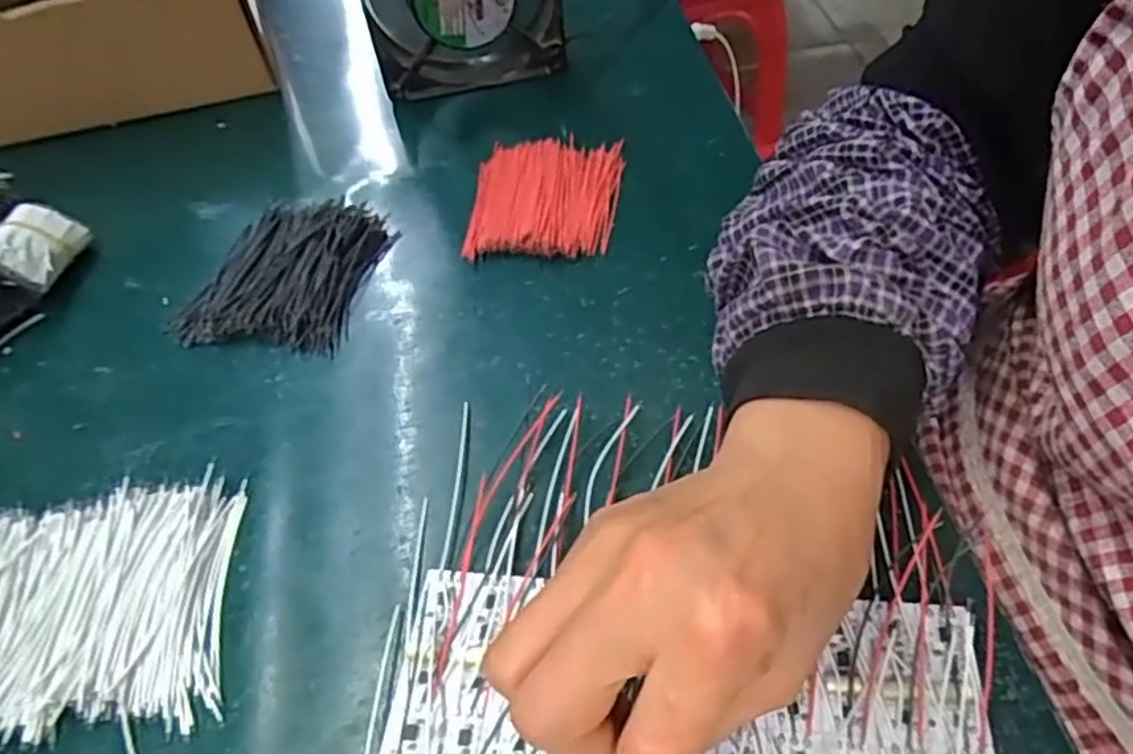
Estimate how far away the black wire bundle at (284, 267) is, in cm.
39.8
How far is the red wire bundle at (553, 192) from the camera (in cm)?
43.4
